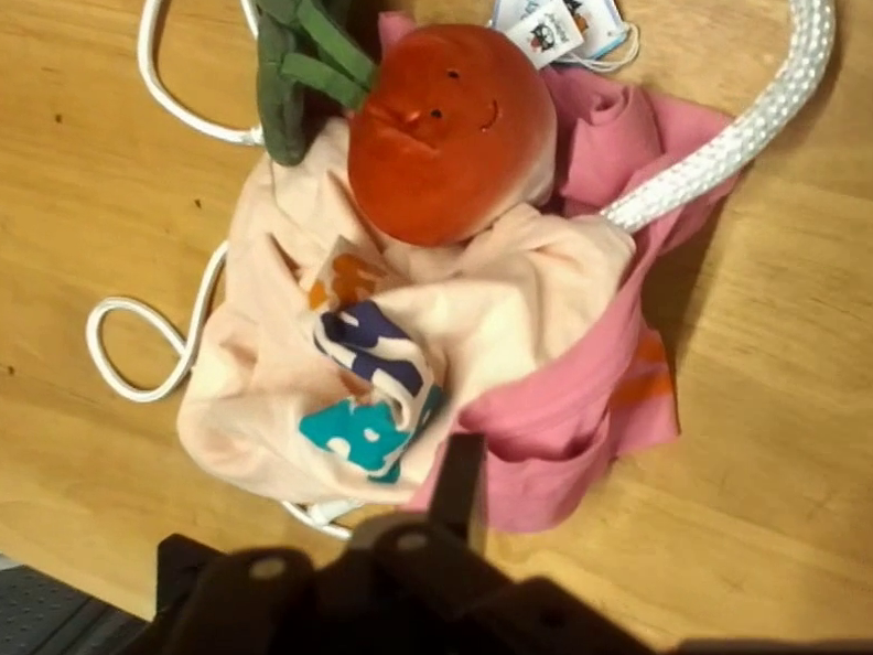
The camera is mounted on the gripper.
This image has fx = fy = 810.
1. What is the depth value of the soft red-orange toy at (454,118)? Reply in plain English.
The soft red-orange toy at (454,118) is at a depth of 10.6 in.
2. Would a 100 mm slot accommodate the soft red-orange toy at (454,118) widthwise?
Yep.
